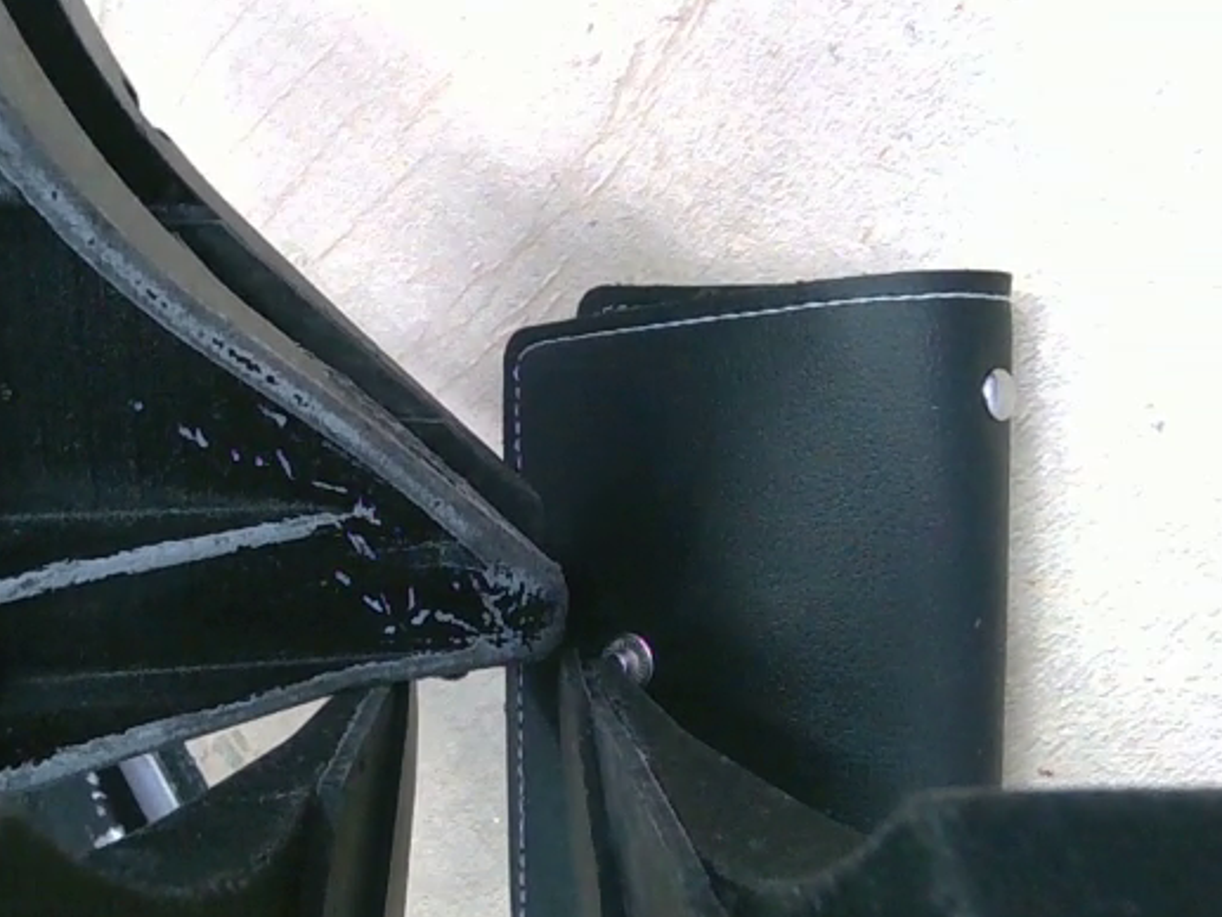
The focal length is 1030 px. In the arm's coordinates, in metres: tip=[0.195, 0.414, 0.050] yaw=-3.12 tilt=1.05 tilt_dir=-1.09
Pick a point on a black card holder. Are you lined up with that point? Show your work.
Black card holder: pixel (759, 428)
Going straight down, the gripper lands at: (490, 643)
Offset right in the picture ≈ 0.036 m
Offset up in the picture ≈ 0.030 m
Picture right, in the arm's axes = (cos(yaw), sin(yaw)) = (cos(-3.12), sin(-3.12)) = (-1.000, -0.022)
Picture up, in the arm's axes = (-sin(yaw), cos(yaw)) = (0.022, -1.000)
Move = offset right × picture right + offset up × picture up = 0.036 × (-1.000, -0.022) + 0.030 × (0.022, -1.000) = (-0.035, -0.031) m
New position = tip + move = (0.195, 0.414) + (-0.035, -0.031) = (0.160, 0.383) m
Distance to move = √((-0.035)² + (-0.031)²) = 0.047 m
Lined up (within 0.02 m)? 0.047 ≥ 0.02, so no
